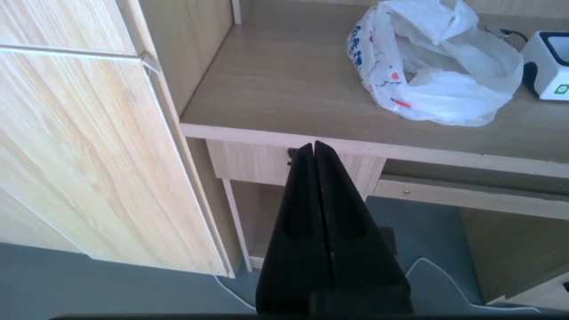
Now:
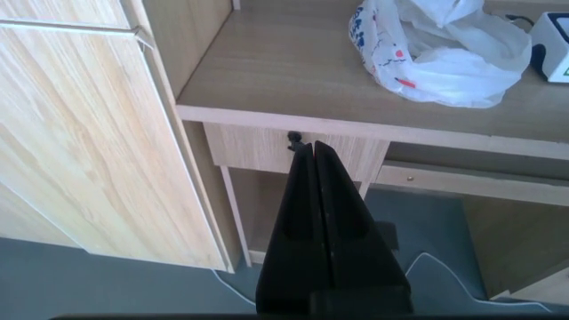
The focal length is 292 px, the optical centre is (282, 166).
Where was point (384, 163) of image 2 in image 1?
[381, 177]
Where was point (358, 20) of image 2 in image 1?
[356, 39]
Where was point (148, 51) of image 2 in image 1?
[154, 74]
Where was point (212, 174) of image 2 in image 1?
[213, 186]
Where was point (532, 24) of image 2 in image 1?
[525, 40]
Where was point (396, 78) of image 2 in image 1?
[392, 99]
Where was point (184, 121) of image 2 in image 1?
[187, 138]
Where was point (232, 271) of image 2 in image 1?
[233, 276]
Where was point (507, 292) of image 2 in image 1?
[503, 297]
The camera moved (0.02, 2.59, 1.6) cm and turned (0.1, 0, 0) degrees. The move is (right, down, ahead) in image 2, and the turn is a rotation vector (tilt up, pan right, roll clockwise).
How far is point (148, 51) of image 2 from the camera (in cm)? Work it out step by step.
Match in image 1: (154, 74)
Lens distortion: small
With the camera's turn undone = (154, 74) rotated by (-0.1, 0, 0) degrees = (154, 75)
Parallax in y = 75 - 51 = 24 px
Pixels from centre = 75 - 166 = -91 px
Depth = (focal length * move down - pixels from centre * move ahead) / parallax = (292 * 2.59 - (-91) * 1.6) / 24 = (756.28 - (-145.6)) / 24 = 901.88 / 24 = 37.6 cm
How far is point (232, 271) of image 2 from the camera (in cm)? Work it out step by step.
Match in image 1: (233, 276)
Lens distortion: small
With the camera's turn undone = (233, 276) rotated by (-0.1, 0, 0) degrees = (233, 277)
Parallax in y = 277 - 271 = 6 px, too small to triangulate
Estimated depth ~ 102.2 cm
